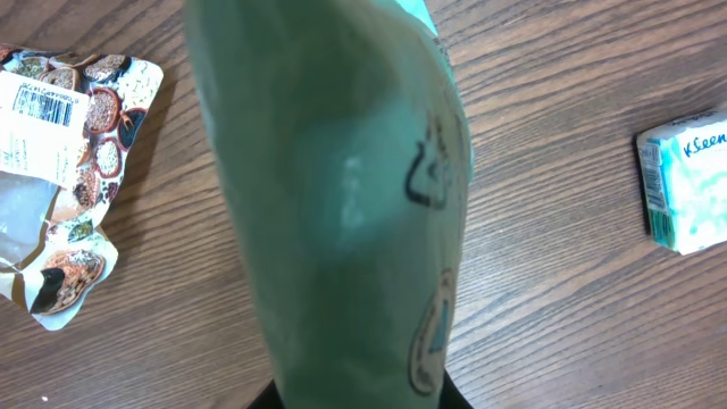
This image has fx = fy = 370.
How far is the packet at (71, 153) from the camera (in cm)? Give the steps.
Actual span ≈ 13.8 cm
Opposite edges: (55, 329), (81, 55)
Span in the image = √((81 − 55)² + (329 − 55)²) = 275 px
Distance = focal length × actual span / span in the image = 370 × 13.8 / 275 = 18.6 cm
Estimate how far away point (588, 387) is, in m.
0.282
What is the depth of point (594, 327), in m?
0.265
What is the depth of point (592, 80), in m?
0.211
